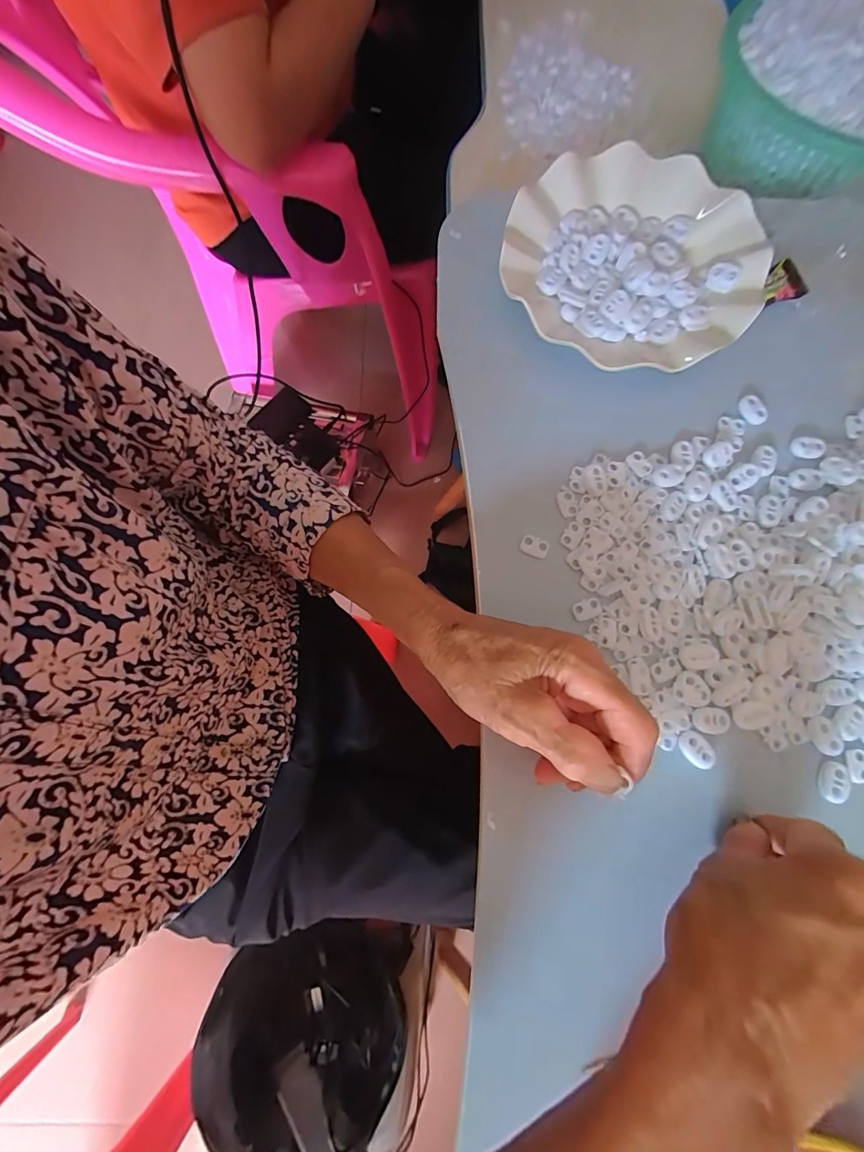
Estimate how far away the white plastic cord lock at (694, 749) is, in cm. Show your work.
Opposite edges: (682, 732), (711, 768)
Actual size ~ 2.7 cm
Apparent size = sqrt((711 - 682)**2 + (768 - 732)**2) = 46 px
Focal length ~ 430 px
Distance from the camera = focal length * actual size / apparent size = 430 * 2.7 / 46 = 25.2 cm
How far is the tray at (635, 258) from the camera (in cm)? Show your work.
Opposite edges: (500, 257), (772, 257)
Actual size ~ 19.2 cm
Apparent size = 772 - 500 = 272 px
Distance from the camera = focal length * actual size / apparent size = 430 * 19.2 / 272 = 30.4 cm
